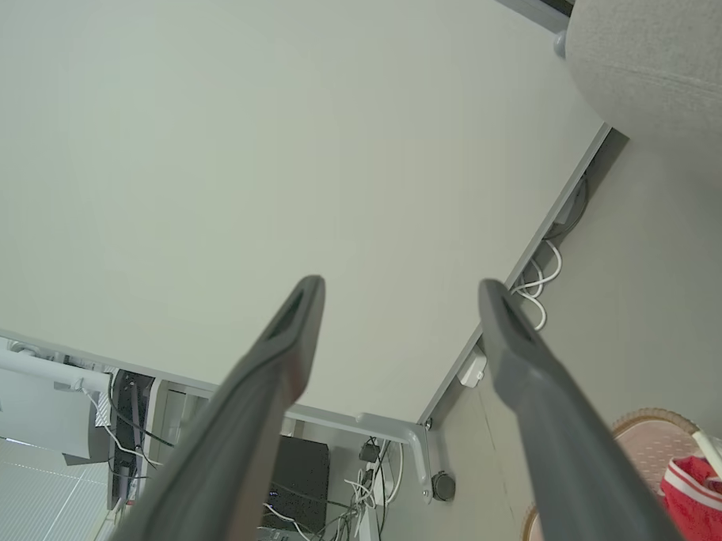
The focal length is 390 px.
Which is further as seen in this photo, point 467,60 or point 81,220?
point 81,220

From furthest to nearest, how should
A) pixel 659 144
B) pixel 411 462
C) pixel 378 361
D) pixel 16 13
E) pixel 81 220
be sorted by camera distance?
pixel 411 462
pixel 378 361
pixel 81 220
pixel 16 13
pixel 659 144

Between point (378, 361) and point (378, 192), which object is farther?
point (378, 361)

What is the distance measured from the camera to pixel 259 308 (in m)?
0.867

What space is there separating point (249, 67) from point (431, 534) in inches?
43.77

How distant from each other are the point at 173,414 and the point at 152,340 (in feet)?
1.266

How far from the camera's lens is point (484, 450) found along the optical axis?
84.3cm

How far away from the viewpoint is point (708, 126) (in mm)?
207

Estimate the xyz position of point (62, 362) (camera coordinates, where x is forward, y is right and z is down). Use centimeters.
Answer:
(116.0, -84.4, 26.1)

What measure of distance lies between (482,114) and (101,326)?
907 millimetres

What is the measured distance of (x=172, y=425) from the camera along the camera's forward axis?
3.907 feet

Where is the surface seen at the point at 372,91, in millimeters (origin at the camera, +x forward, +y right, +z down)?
(649, 19, -302)

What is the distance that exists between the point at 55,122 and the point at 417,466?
1040 millimetres

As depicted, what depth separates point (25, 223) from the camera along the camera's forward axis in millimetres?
781

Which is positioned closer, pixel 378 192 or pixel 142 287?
pixel 378 192

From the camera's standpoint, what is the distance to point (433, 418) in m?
1.140

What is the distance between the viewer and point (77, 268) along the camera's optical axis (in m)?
0.828

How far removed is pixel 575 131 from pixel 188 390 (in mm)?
1189

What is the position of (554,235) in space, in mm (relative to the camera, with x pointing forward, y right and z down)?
(821, 432, -79)

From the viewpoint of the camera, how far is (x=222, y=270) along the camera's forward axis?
0.822m

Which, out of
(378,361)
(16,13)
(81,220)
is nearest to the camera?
(16,13)

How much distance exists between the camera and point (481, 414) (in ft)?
2.951

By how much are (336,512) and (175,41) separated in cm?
186.4
